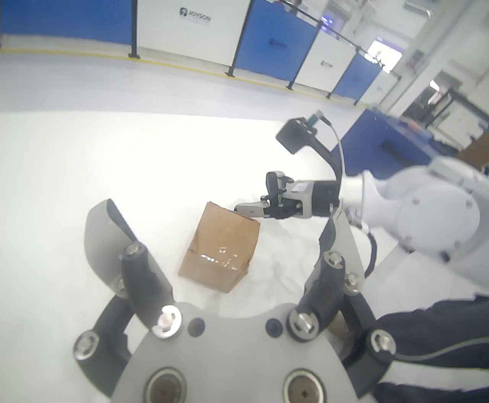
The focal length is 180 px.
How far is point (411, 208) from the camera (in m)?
0.20
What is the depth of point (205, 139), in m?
0.51
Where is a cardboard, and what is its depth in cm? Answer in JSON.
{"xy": [221, 249], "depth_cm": 21.8}
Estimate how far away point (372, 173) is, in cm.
59.6
